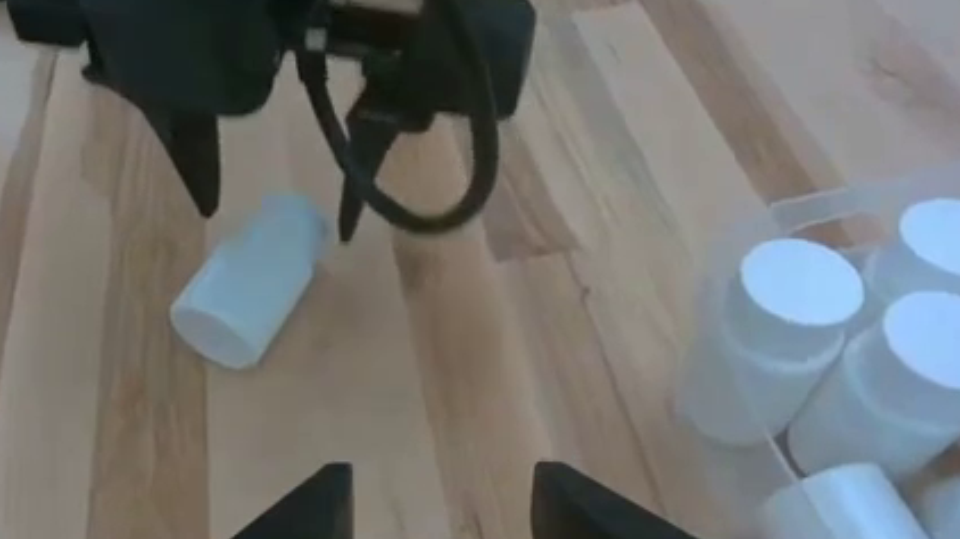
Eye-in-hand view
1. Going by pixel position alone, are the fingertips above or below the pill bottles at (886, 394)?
below
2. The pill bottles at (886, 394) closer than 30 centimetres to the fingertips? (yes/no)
yes
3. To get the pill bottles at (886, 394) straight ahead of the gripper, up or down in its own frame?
down
